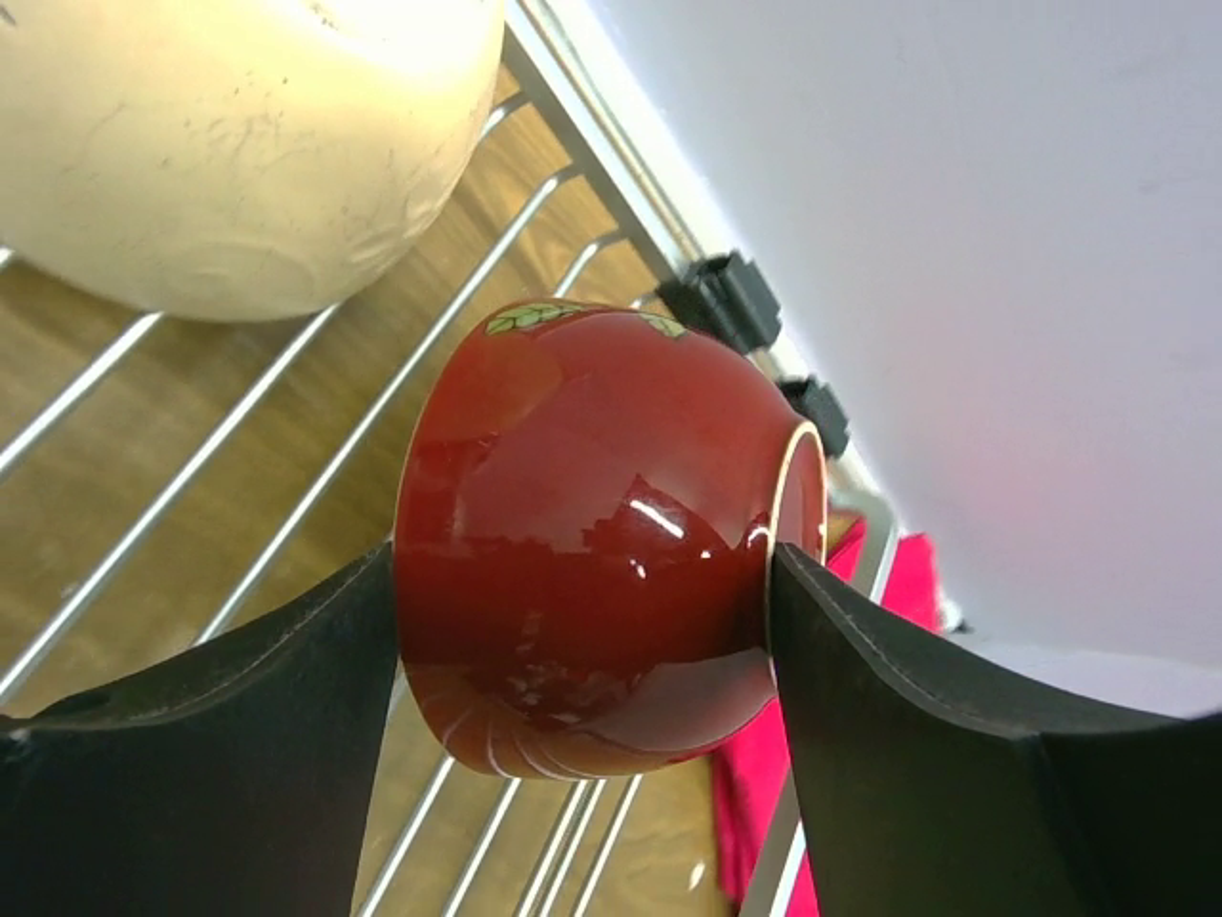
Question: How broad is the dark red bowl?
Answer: A gripper closing on the dark red bowl needs an opening of about 6.6 cm.

